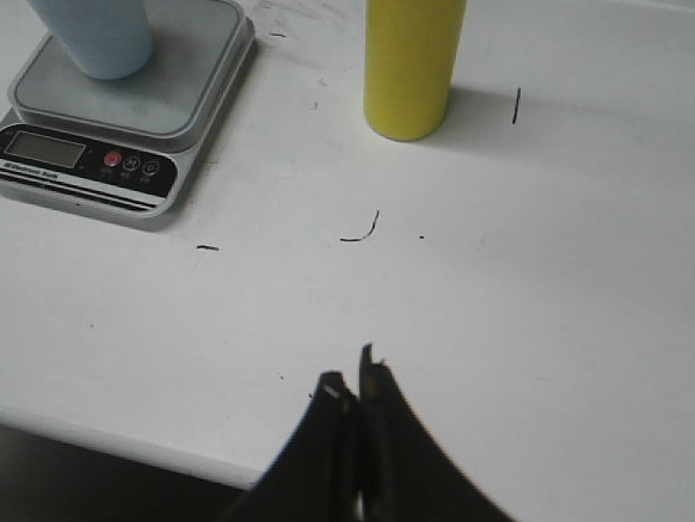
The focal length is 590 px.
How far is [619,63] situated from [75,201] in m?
0.433

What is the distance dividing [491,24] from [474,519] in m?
0.511

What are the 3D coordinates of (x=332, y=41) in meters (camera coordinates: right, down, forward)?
(-0.013, -0.187, 0.500)

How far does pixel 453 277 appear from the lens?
1.288 ft

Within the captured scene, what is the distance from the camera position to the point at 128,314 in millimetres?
381

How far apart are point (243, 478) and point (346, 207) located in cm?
19.2

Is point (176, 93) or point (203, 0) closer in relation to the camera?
point (176, 93)

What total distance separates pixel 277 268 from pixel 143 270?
90mm

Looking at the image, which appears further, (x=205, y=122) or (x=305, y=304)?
(x=205, y=122)

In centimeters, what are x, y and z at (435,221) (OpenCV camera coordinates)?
(6.2, -2.8, 41.4)

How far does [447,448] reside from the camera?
1.114 ft

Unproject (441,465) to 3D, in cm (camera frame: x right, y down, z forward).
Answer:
(1.2, 2.7, 7.9)

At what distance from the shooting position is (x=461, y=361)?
365mm

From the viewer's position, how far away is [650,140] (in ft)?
1.467

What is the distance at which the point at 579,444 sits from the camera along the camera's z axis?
34.0cm

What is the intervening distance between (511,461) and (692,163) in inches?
10.45

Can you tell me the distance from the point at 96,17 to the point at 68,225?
140 millimetres

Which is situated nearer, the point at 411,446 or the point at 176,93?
the point at 411,446

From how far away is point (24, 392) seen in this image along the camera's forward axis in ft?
1.171

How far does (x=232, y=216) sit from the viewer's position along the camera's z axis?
41.6 cm

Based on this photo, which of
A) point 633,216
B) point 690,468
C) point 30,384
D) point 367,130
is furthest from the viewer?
point 367,130

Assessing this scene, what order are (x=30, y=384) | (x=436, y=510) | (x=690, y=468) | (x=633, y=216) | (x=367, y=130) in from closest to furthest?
1. (x=436, y=510)
2. (x=690, y=468)
3. (x=30, y=384)
4. (x=633, y=216)
5. (x=367, y=130)

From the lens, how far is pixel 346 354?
14.48 inches
